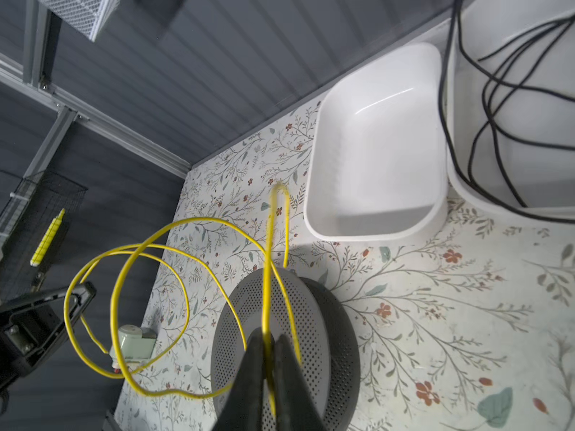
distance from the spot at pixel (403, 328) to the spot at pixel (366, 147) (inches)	9.4
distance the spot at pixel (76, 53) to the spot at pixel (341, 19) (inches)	23.6
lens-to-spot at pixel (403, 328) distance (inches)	10.7
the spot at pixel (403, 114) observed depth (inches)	14.1
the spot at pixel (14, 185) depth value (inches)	21.9
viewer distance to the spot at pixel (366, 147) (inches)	15.0
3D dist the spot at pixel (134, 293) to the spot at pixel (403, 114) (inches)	32.8
